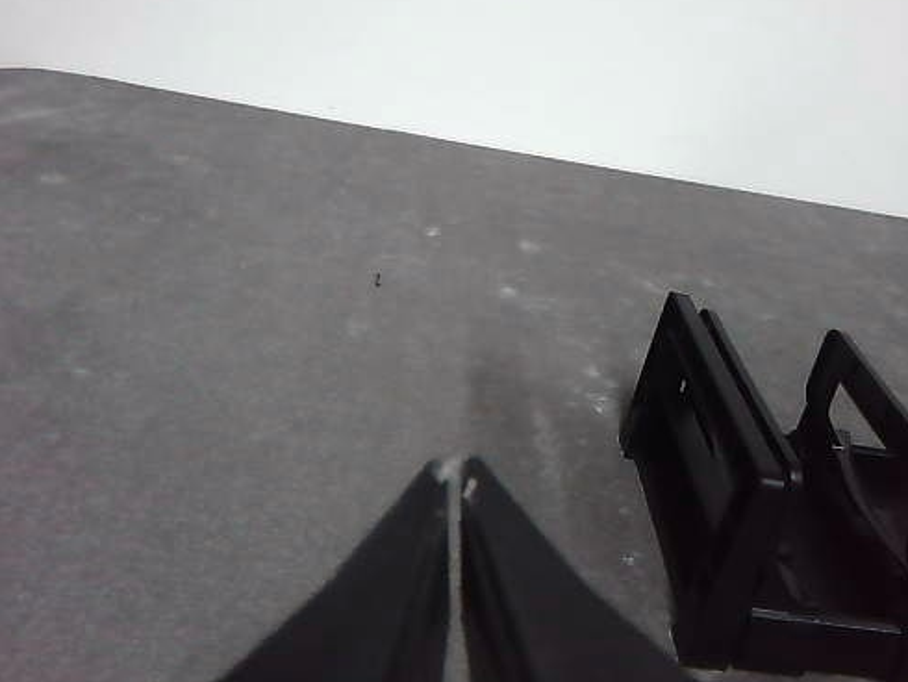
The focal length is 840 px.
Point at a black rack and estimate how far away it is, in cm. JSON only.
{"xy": [825, 553], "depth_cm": 33.0}
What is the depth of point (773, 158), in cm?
72.1
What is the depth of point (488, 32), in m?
0.677
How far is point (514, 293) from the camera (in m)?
0.487
